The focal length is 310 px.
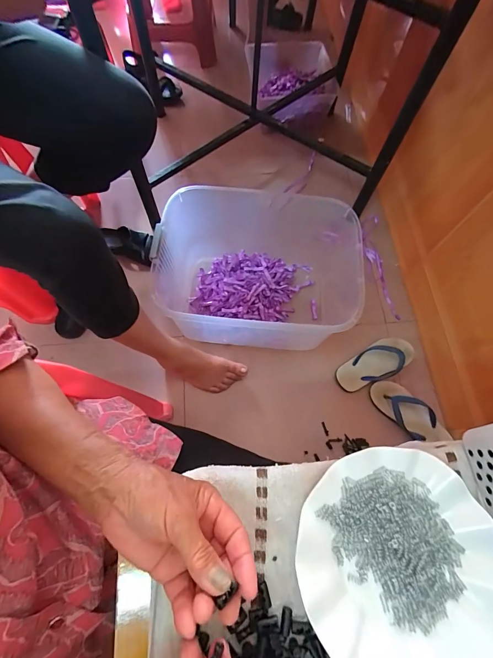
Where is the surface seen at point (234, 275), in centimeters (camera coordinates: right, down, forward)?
(-3.7, -15.8, 91.6)

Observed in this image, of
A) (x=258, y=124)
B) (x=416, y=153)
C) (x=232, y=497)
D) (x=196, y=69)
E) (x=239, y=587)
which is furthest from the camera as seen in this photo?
(x=196, y=69)

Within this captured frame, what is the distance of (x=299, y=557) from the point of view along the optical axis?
10.84 inches

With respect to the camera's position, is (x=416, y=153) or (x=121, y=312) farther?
(x=416, y=153)

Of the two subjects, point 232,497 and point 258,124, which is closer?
point 232,497

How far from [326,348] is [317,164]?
0.650 metres

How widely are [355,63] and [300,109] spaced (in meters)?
0.261

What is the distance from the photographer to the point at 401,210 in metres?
0.980

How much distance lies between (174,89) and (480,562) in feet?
4.801

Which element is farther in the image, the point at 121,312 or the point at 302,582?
the point at 121,312

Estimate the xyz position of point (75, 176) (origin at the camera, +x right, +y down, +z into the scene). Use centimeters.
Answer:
(-35.6, -31.8, 64.9)

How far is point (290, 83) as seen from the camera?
44.95 inches

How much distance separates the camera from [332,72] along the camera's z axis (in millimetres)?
1064

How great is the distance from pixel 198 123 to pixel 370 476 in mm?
1418

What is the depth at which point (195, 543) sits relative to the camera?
0.775 ft

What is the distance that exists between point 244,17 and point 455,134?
1.204 metres

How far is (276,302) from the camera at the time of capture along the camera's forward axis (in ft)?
2.992

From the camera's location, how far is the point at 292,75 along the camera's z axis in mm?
1151

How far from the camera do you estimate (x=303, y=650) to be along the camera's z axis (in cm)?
26.5

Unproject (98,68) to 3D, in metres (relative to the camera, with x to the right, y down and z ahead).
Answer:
(-0.255, -0.449, 0.536)

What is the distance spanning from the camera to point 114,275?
526 mm

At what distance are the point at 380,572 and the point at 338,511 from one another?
0.060 meters

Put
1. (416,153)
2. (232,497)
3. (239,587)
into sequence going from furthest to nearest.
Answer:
(416,153) → (232,497) → (239,587)
